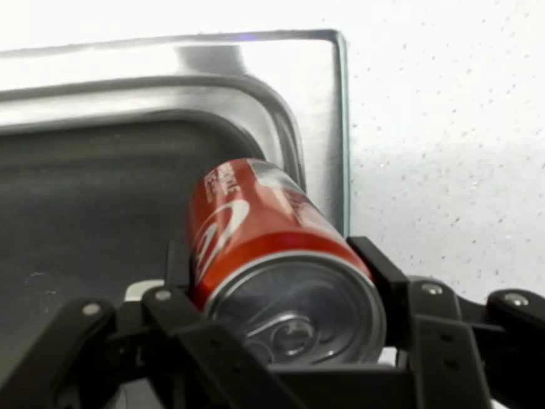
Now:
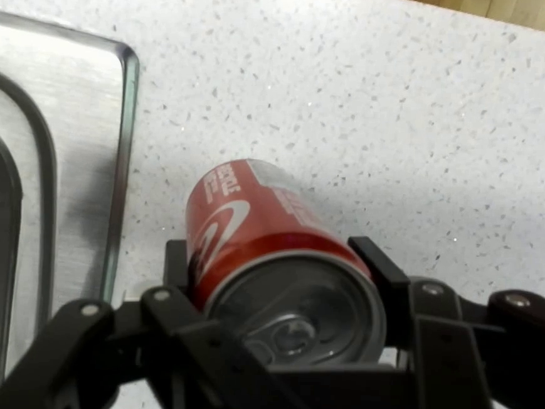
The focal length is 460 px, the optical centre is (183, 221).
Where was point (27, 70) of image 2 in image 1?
[265, 72]
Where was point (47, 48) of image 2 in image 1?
[278, 51]
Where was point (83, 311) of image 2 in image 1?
on the gripper
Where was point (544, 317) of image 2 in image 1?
on the gripper
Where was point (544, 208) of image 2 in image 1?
out of view
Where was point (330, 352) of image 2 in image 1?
moved
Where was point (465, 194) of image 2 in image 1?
out of view
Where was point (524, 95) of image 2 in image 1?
out of view
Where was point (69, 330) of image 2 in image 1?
on the gripper
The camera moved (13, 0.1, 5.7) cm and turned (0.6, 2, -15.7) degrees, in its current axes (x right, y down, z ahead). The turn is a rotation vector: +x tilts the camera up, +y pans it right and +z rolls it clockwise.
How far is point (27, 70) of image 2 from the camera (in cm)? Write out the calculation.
In image 1: (265, 72)
Lens distortion: small
Corrected for the turn = (265, 72) rotated by (-0.6, -2, 15.7) degrees = (285, 104)
Disparity in x = 285 - 27 = 258 px
Pixels from centre = 285 - 183 = 102 px
Depth = (focal length * move right - pixels from centre * move ahead) / disparity = (460 * 13 - 102 * 5.7) / 258 = (5980 - 581.4) / 258 = 5398.6 / 258 = 20.9 cm
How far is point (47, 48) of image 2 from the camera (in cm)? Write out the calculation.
In image 1: (278, 51)
Lens distortion: small
Corrected for the turn = (278, 51) rotated by (-0.6, -2, 15.7) degrees = (302, 87)
Disparity in x = 302 - 47 = 255 px
Pixels from centre = 302 - 183 = 119 px
Depth = (focal length * move right - pixels from centre * move ahead) / disparity = (460 * 13 - 119 * 5.7) / 255 = (5980 - 678.3) / 255 = 5301.7 / 255 = 20.8 cm
